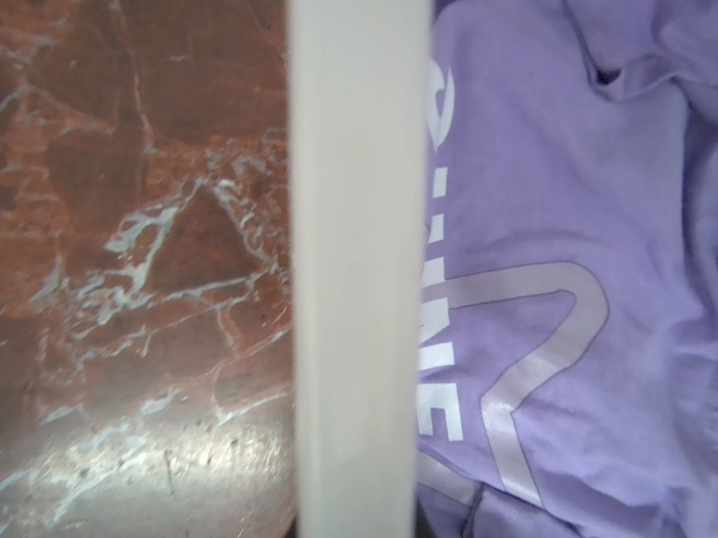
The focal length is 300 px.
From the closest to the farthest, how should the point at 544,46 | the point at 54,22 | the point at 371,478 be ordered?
the point at 371,478
the point at 54,22
the point at 544,46

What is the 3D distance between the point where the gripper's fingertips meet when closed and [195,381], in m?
0.080

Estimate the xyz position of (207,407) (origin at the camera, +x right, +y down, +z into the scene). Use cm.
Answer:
(-6.8, 5.8, 13.5)

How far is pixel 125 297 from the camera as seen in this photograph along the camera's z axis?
0.123 m

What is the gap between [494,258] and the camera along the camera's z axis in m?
0.143

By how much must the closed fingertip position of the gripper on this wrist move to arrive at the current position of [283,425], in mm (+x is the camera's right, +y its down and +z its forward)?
(-34, 19, 50)

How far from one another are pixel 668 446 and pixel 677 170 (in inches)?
4.83

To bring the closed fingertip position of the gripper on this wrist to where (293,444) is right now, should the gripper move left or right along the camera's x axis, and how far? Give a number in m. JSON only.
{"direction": "left", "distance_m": 0.029}

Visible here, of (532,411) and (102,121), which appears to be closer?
(102,121)

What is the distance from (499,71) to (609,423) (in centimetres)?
16.0

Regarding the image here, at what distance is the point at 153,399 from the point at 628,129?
0.239 meters

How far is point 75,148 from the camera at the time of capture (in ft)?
0.369

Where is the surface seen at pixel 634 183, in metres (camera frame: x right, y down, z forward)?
(0.127, -0.037, 0.141)

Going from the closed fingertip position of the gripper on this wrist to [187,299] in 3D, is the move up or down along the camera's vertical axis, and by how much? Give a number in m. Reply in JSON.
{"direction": "up", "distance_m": 0.039}

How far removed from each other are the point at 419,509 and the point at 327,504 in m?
0.020

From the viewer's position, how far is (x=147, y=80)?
4.52 inches

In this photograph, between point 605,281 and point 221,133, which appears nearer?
point 221,133

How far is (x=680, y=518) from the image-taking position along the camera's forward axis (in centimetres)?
15.5

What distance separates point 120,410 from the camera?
0.418 ft

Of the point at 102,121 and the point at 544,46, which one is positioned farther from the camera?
the point at 544,46

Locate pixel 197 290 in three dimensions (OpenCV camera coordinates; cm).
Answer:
(-6.9, 0.9, 12.8)

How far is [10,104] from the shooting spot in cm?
10.7

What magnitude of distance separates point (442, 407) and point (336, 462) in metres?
0.086

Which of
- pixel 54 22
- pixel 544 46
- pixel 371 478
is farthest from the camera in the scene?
pixel 544 46

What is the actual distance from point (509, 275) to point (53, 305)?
7.59 inches

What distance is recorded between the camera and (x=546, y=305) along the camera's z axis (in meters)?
0.143

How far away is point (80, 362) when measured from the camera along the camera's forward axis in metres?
0.122
